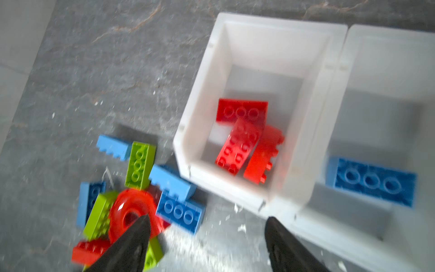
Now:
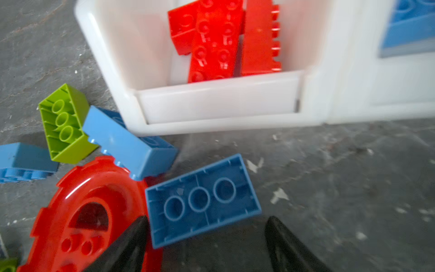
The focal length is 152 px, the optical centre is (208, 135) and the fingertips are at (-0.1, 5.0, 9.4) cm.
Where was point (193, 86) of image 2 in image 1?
[215, 174]
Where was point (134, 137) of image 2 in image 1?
[182, 180]
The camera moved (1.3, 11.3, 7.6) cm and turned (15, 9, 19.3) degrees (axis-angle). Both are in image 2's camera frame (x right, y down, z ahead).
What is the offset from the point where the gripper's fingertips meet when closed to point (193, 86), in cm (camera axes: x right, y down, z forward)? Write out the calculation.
In image 1: (215, 174)
Lens distortion: small
With the camera's turn undone = (215, 174) rotated by (-15, -9, -19.3) degrees = (212, 219)
Shift in y = 219 - 86 = 133 px
Pixels from centre = 219 - 135 = 84 px
Depth = (focal length · move down - pixels from centre · move ahead) / shift = (152 · 11.3 - 84 · 7.6) / 133 = (1717.6 - 638.4) / 133 = 1079.2 / 133 = 8.1 cm
Right of the camera = (x - centre x) · depth / focal length = (193 - 208) · 8.1 / 152 = -0.8 cm
Down from the camera = (y - centre y) · depth / focal length = (86 - 135) · 8.1 / 152 = -2.6 cm
Offset = (right, down, depth) - fingertips = (-0.8, -2.6, 8.1) - (-0.1, 5.0, 9.4) = (-0.7, -7.6, -1.3) cm
Between the fingers? no
